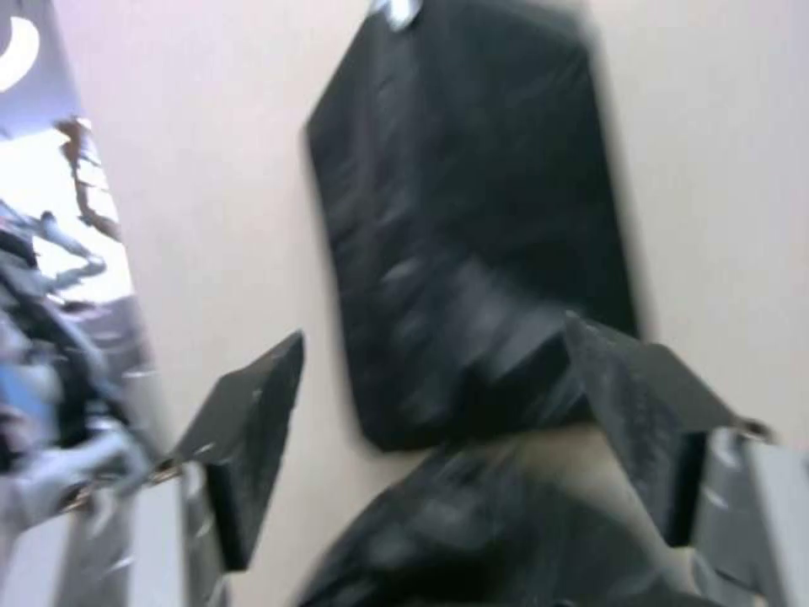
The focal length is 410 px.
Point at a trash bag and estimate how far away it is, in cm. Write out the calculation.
Pixel: (453, 129)
Edge pixels: (329, 241), (612, 191)
Size in pixels = sqrt((612 - 329)**2 + (241 - 191)**2) = 287 px
Real size ~ 28.6 cm
Distance = focal length * real size / size in pixels = 410 * 28.6 / 287 = 40.9 cm
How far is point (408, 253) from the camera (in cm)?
41.6
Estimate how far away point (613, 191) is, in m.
0.359
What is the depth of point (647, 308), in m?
0.394
